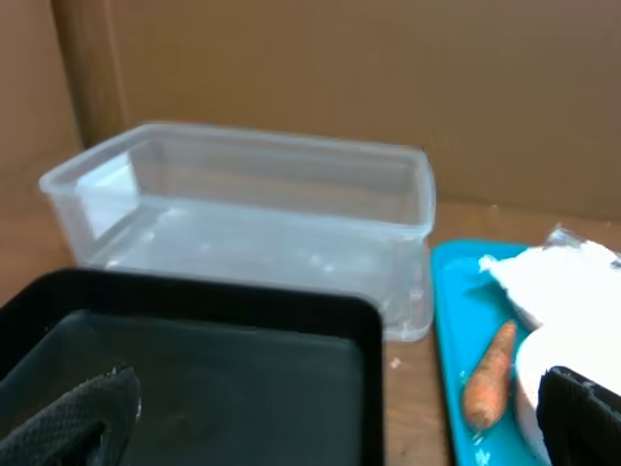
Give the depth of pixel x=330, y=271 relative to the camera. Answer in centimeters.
Looking through the camera, pixel x=330, y=271 is about 32.3 cm away.
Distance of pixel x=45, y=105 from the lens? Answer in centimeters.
The z-distance from the camera to pixel x=45, y=105 is 65.6 cm.
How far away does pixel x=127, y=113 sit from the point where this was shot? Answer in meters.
Pixel x=127, y=113 appears at a camera distance of 0.677 m.
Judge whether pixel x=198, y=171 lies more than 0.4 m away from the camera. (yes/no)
Yes
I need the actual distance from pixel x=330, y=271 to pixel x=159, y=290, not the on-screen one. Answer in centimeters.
distance from pixel x=330, y=271 to pixel x=159, y=290 is roughly 13.9 cm
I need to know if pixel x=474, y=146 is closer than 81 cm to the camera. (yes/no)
Yes
